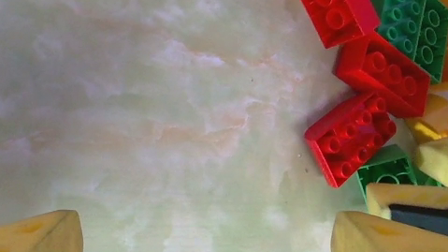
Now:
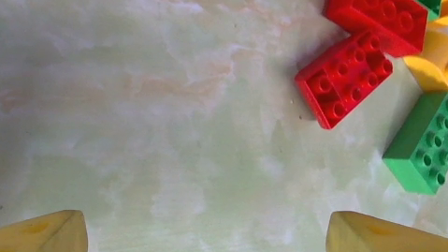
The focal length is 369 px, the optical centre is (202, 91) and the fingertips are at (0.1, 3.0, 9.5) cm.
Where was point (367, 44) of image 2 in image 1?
[373, 106]
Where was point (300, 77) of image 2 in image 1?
[310, 135]
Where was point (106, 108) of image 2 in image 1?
[127, 152]
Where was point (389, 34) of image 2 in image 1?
[394, 96]
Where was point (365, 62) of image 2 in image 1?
[371, 123]
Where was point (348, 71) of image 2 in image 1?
[355, 132]
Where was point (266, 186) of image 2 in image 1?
[270, 236]
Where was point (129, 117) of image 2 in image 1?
[148, 163]
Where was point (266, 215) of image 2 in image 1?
out of view
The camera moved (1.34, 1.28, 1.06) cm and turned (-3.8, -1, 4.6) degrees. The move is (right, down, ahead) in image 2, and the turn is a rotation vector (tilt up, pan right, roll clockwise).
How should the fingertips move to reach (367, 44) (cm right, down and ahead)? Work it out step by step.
Match in image 1: (373, 106)
Lens distortion: small
Corrected for the turn = (373, 106) rotated by (3.8, 1, -4.6) degrees = (381, 67)
Parallax in y = 67 - 44 = 23 px
Pixels from centre = 67 - 91 = -24 px
Depth = (focal length · move down - pixels from centre · move ahead) / parallax = (369 · 1.28 - (-24) · 1.06) / 23 = (472.32 - (-25.44)) / 23 = 497.76 / 23 = 21.6 cm
Right of the camera = (x - centre x) · depth / focal length = (367 - 202) · 21.6 / 369 = 9.7 cm
Down from the camera = (y - centre y) · depth / focal length = (44 - 91) · 21.6 / 369 = -2.8 cm
Offset = (right, down, depth) - fingertips = (9.7, -2.8, 21.6) - (0.1, 3.0, 9.5) = (9.6, -5.8, 12.1) cm
If I closed now, would that point be between the fingertips? no
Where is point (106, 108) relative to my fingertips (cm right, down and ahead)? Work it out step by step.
Match in image 1: (127, 152)
Lens distortion: small
Corrected for the turn = (127, 152) rotated by (3.8, 1, -4.6) degrees = (138, 132)
Parallax in x = 138 - 106 = 32 px
Pixels from centre = 138 - 202 = -64 px
Depth = (focal length · move right - pixels from centre · move ahead) / parallax = (369 · 1.34 - (-64) · 1.06) / 32 = (494.46 - (-67.84)) / 32 = 562.3 / 32 = 17.6 cm
Right of the camera = (x - centre x) · depth / focal length = (106 - 202) · 17.6 / 369 = -4.6 cm
Down from the camera = (y - centre y) · depth / focal length = (108 - 91) · 17.6 / 369 = 0.8 cm
Offset = (right, down, depth) - fingertips = (-4.6, 0.8, 17.6) - (0.1, 3.0, 9.5) = (-4.7, -2.2, 8.1) cm
If I closed now, would that point be between the fingertips? no
